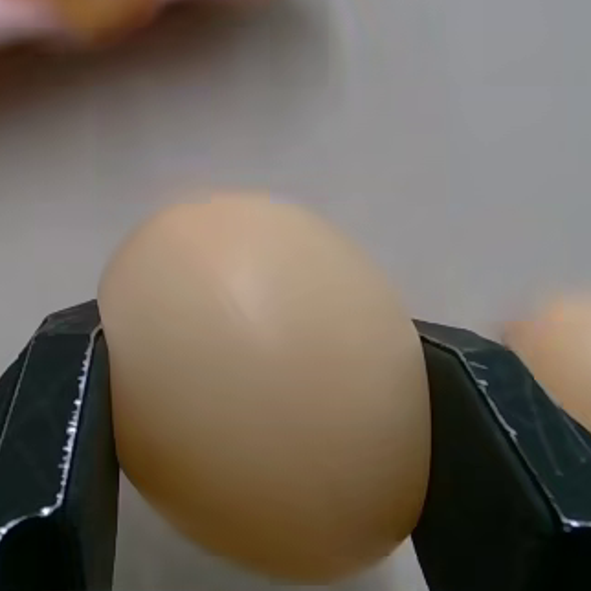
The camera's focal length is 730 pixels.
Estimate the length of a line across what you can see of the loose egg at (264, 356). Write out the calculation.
Actual size: about 4.3 cm
Edges: (243, 195), (294, 581)
Size in pixels = sqrt((294 - 243)^2 + (581 - 195)^2) = 389 px
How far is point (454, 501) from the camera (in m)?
0.073
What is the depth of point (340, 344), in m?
0.075
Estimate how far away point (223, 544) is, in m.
0.077
